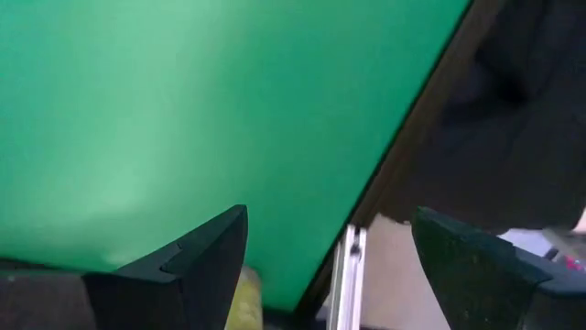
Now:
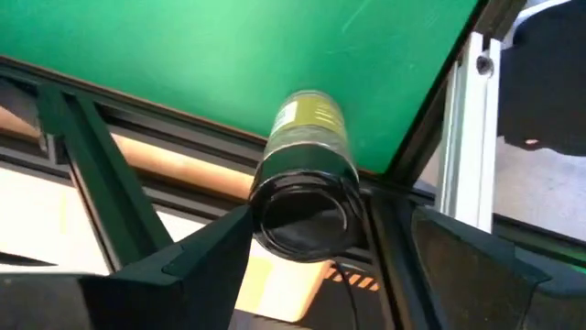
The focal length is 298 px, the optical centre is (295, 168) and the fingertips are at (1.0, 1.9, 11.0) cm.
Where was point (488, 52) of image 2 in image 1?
[358, 237]
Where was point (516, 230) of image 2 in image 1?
out of view
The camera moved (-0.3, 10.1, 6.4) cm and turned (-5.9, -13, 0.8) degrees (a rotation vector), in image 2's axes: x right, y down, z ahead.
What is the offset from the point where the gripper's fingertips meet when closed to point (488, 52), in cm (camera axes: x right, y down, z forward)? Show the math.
In image 1: (358, 237)
Lens distortion: small
With the camera's turn undone = (358, 237) rotated by (5.9, 13, -0.8) degrees = (432, 208)
Shift in y = 208 - 52 = 156 px
Pixels from centre = 208 - 168 = 40 px
Depth = (focal length * move down - pixels from centre * move ahead) / shift = (298 * 10.1 - 40 * 6.4) / 156 = (3009.8 - 256) / 156 = 2753.8 / 156 = 17.7 cm
Right of the camera ≈ 11.7 cm
Down from the camera ≈ -6.9 cm
Offset = (right, down, depth) - fingertips = (11.7, -6.9, 17.7) - (1.0, 1.9, 11.0) = (10.7, -8.8, 6.7) cm
Between the fingers? no
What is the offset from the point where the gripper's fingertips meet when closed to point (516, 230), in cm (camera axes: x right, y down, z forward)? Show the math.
In image 1: out of view, so can't triangulate
Estimated depth ≈ 22.8 cm
Right of the camera ≈ 17.2 cm
Down from the camera ≈ 4.9 cm
Offset = (right, down, depth) - fingertips = (17.2, 4.9, 22.8) - (1.0, 1.9, 11.0) = (16.2, 3.0, 11.8) cm
Between the fingers? no
